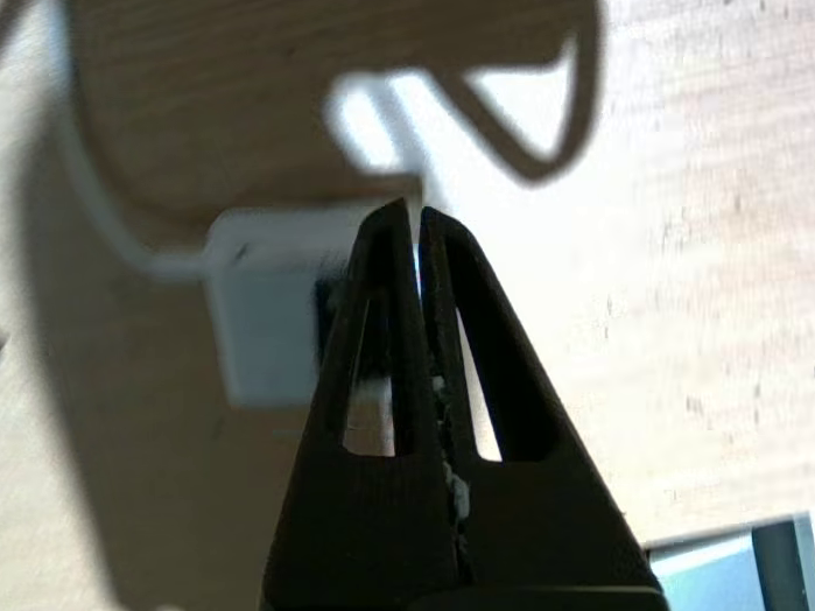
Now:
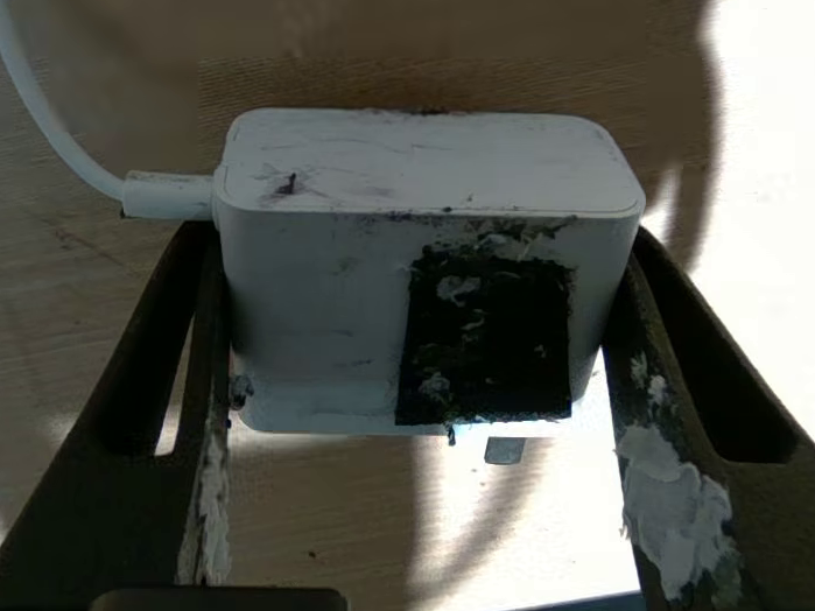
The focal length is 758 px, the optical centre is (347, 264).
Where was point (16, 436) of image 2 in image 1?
[86, 435]
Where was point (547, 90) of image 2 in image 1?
[419, 188]
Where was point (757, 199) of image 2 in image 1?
[571, 251]
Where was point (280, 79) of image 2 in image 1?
[253, 190]
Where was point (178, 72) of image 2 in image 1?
[192, 189]
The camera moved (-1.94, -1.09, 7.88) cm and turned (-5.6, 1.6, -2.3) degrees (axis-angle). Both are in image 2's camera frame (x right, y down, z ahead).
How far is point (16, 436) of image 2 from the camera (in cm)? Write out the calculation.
In image 1: (86, 435)
Lens distortion: small
Without the rotation = (86, 435) rotated by (5.6, -1.6, 2.3) degrees = (61, 349)
Disparity in y = 349 - 436 = -87 px
Pixels from centre = 349 - 264 = 85 px
Depth = (focal length · move down - pixels from centre · move ahead) / disparity = (758 · (-1.09) - 85 · 7.88) / (-87) = (-826.22 - 669.8) / (-87) = -1496.02 / (-87) = 17.2 cm
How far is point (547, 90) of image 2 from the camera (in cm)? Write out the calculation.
In image 1: (419, 188)
Lens distortion: small
Without the rotation = (419, 188) rotated by (5.6, -1.6, 2.3) degrees = (403, 115)
Disparity in x = 403 - 547 = -144 px
Pixels from centre = 403 - 347 = 56 px
Depth = (focal length · move right - pixels from centre · move ahead) / disparity = (758 · (-1.94) - 56 · 7.88) / (-144) = (-1470.52 - 441.28) / (-144) = -1911.8 / (-144) = 13.3 cm
